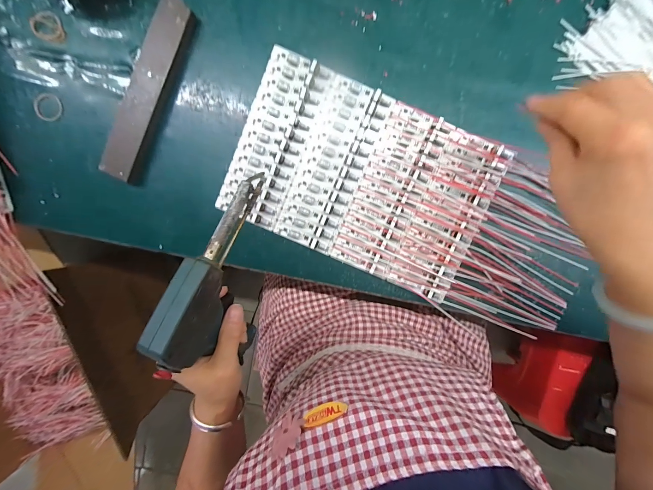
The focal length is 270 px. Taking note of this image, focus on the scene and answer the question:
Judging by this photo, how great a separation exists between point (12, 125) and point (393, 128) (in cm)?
45.8

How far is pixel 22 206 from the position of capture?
33.8 cm

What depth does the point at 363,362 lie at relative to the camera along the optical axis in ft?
1.038

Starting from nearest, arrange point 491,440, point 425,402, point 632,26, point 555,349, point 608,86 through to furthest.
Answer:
point 608,86
point 491,440
point 425,402
point 632,26
point 555,349

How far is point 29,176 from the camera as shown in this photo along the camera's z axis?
0.334 meters

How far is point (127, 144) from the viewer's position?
316 mm

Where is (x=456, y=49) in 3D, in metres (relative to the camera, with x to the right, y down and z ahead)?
(0.146, -0.219, 0.308)

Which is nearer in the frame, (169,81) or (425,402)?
(425,402)

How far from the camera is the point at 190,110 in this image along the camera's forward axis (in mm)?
322

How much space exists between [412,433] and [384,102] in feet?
1.071

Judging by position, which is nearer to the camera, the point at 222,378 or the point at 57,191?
the point at 222,378

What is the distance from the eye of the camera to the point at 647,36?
0.945 feet

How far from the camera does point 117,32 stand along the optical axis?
31.3 cm

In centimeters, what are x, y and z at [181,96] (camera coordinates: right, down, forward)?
(-16.9, -17.3, 32.0)

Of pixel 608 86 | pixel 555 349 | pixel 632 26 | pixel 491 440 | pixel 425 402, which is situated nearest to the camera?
pixel 608 86

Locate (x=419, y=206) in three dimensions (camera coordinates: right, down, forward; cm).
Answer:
(11.1, -4.7, 32.8)

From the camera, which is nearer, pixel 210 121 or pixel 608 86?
pixel 608 86

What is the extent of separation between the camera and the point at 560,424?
614mm

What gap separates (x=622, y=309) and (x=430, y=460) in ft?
0.652

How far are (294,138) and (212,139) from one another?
0.097 meters

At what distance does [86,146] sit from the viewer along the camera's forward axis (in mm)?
325

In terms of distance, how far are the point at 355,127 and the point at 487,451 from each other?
1.070ft

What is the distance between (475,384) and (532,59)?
0.359 m
